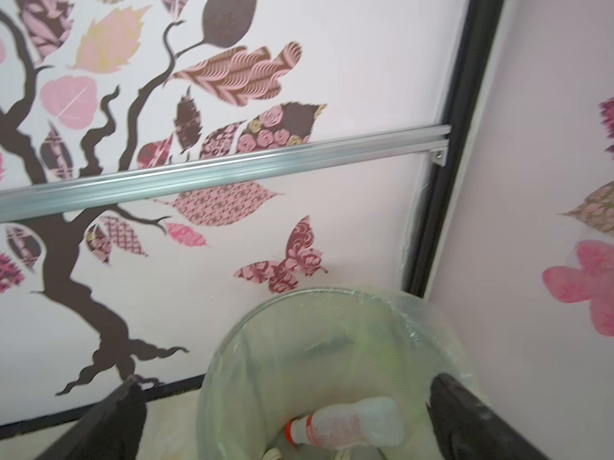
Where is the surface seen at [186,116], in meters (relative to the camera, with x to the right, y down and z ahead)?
(-0.160, -0.141, 0.375)

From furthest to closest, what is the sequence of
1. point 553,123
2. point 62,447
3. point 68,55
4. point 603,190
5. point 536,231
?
point 536,231 > point 553,123 > point 603,190 > point 68,55 > point 62,447

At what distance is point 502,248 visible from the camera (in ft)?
1.487

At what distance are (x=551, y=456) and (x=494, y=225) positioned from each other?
0.306m

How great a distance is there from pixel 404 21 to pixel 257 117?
8.90 inches

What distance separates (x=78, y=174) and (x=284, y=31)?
321 millimetres

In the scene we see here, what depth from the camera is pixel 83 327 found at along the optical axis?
0.501 meters

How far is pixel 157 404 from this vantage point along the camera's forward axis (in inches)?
21.98

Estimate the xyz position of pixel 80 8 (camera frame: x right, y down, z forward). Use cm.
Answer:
(-23.8, -21.7, 28.7)

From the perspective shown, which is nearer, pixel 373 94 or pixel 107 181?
pixel 107 181

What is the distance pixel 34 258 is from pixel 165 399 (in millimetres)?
336

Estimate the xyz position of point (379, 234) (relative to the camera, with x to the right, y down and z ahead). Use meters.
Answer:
(0.142, 0.008, 0.601)

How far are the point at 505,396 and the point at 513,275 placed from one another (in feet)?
0.642

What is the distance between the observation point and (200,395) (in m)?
0.286

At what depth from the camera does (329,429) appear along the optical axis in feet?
1.437

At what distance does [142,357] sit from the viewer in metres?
0.572

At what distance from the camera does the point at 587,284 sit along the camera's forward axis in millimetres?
354

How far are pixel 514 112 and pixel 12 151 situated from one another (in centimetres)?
63.7

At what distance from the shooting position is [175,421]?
21.06 inches

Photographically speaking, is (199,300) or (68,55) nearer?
(68,55)

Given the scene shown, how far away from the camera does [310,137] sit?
0.442m

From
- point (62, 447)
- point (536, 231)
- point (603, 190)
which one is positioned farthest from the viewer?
point (536, 231)

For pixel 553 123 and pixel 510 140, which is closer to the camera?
pixel 553 123
